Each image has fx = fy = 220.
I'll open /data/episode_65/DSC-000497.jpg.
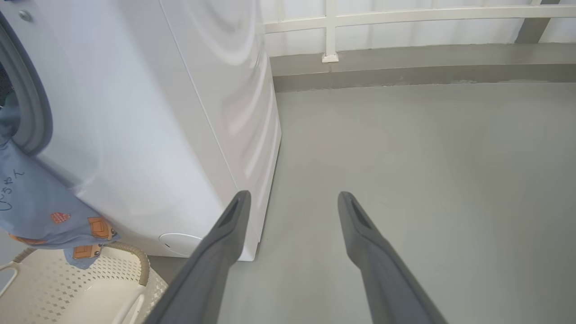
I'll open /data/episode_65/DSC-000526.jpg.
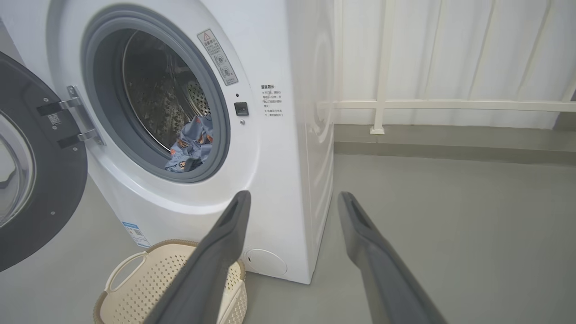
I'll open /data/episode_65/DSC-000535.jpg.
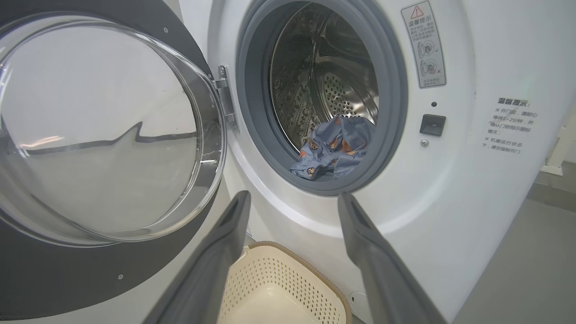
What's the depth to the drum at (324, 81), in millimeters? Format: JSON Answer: {"answer_mm": 749}
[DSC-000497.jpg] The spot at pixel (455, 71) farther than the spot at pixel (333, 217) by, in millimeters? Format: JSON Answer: {"answer_mm": 346}
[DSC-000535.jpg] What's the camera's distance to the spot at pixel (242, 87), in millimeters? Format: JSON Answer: {"answer_mm": 458}
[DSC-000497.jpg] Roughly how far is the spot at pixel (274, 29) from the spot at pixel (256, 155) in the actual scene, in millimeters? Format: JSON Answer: {"answer_mm": 783}
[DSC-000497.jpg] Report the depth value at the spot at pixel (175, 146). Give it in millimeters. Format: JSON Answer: {"answer_mm": 240}
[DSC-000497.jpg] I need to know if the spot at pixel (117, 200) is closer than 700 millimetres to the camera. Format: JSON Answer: {"answer": true}
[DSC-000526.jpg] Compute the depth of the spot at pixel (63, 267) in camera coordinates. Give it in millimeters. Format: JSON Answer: {"answer_mm": 739}
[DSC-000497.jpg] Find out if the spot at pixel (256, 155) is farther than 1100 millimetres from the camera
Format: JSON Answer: {"answer": false}
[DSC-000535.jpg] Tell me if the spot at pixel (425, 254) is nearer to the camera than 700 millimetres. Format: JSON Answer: {"answer": true}
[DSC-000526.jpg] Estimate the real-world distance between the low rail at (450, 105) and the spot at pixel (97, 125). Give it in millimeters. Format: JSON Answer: {"answer_mm": 1416}
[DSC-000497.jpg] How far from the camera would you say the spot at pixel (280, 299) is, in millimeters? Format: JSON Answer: {"answer_mm": 419}
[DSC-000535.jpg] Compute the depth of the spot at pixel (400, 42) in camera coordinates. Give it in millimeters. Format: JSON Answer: {"answer_mm": 237}
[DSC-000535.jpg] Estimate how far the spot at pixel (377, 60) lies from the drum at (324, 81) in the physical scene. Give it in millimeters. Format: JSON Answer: {"answer_mm": 528}
